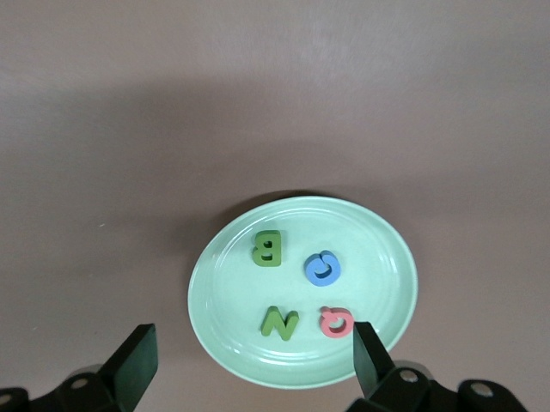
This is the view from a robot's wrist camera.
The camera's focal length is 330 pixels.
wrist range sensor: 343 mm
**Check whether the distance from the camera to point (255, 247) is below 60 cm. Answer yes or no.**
Yes

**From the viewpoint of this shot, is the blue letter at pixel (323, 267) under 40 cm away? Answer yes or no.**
Yes

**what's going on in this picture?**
a mint green plate holding four small colourful letter-like shapes sits on a plain brownish-grey surface, with the black fingers of a gripper at the bottom edge.

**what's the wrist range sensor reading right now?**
343 mm

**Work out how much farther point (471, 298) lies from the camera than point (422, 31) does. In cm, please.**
Approximately 8.9 cm.

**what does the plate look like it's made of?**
smooth, shiny plastic, by the look of it

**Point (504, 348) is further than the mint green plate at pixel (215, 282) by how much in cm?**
Close to 5.8 cm.

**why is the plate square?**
it isn't square, the plate is round.

